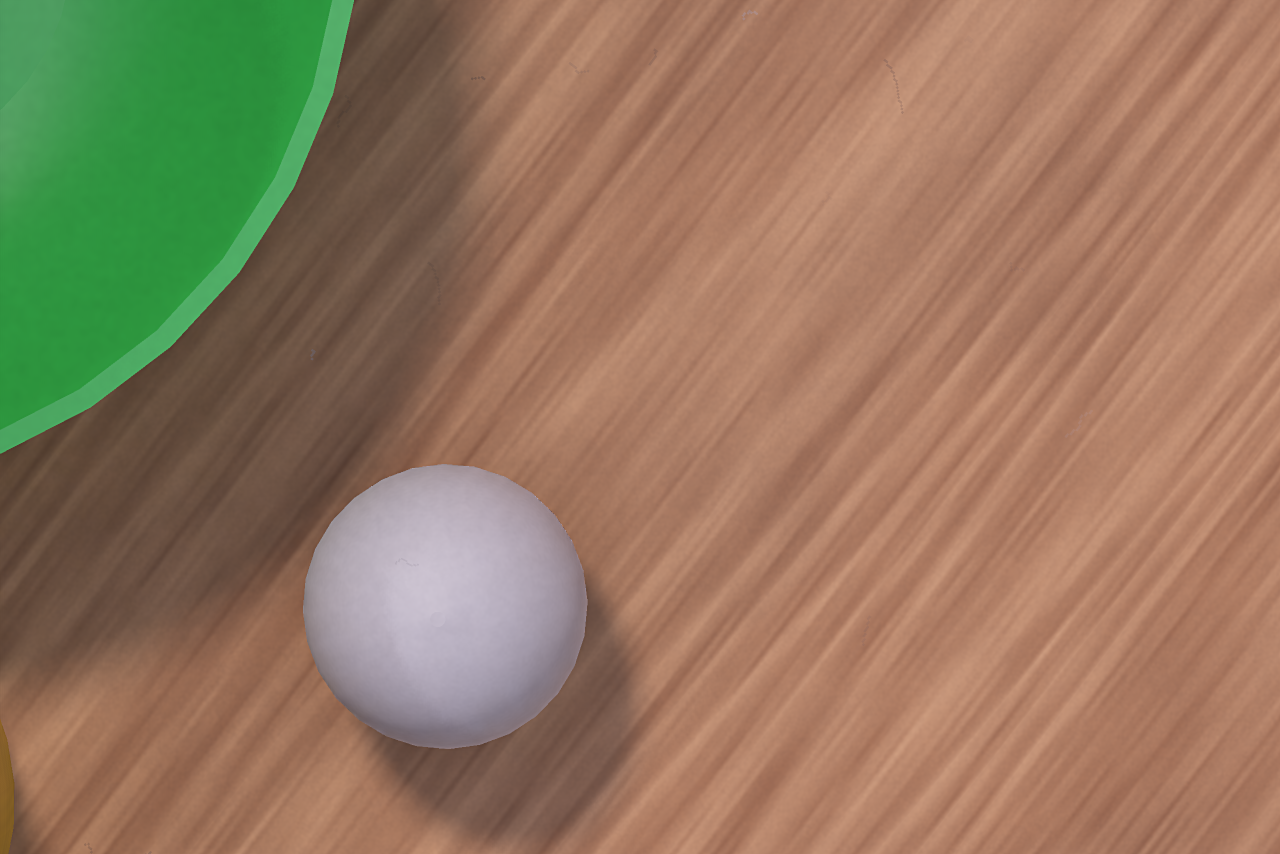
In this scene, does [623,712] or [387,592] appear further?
[623,712]

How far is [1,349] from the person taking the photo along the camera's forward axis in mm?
512

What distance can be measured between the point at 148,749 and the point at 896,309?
136mm

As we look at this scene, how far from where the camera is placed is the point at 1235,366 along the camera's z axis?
53.9 centimetres

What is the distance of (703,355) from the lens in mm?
539

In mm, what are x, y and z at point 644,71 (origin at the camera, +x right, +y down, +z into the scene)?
(1, -56, 537)

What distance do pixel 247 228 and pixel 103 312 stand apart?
0.035 metres

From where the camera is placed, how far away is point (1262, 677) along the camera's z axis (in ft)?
1.775

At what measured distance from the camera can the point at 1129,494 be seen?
0.540 meters

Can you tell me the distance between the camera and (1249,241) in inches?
21.19

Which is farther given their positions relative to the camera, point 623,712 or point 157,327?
point 623,712

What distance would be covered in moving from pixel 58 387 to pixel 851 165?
13.0 cm

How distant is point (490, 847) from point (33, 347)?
0.107 m

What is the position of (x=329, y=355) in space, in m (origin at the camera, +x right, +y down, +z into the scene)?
(-0.049, -0.011, 0.539)

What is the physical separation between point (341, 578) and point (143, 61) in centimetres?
8.8

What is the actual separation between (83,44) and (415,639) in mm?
110

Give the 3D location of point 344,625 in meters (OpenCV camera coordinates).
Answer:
(-0.043, 0.029, 0.503)

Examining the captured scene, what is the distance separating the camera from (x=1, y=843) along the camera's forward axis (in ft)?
1.746

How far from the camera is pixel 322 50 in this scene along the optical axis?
0.483 meters

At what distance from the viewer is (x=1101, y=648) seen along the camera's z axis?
1.774 feet

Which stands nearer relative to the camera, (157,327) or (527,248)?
(157,327)
